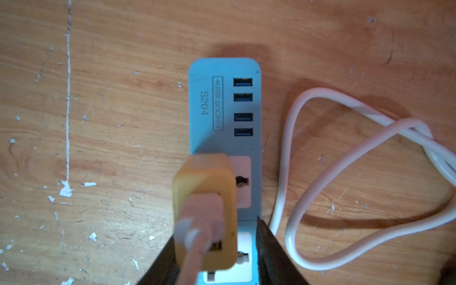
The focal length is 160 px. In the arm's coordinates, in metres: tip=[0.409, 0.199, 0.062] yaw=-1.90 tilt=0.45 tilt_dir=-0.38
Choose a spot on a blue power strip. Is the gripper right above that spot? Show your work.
Blue power strip: pixel (224, 80)
Going straight down, the gripper lands at: (222, 199)
Error right in the image ~ -0.001 m
Error up in the image ~ 0.086 m
Image right, in the arm's axes = (cos(yaw), sin(yaw)) = (cos(-1.90), sin(-1.90)) = (-0.323, -0.946)
Image up, in the arm's axes = (-sin(yaw), cos(yaw)) = (0.946, -0.323)
Move = error right * image right + error up * image up = -0.001 * (-0.323, -0.946) + 0.086 * (0.946, -0.323) = (0.082, -0.027) m
Target = tip + move = (0.409, 0.199) + (0.082, -0.027) = (0.491, 0.172) m
Distance to move = sqrt(0.082**2 + (-0.027)**2) = 0.086 m
Lined up (within 0.02 m)? 0.086 >= 0.02, so no
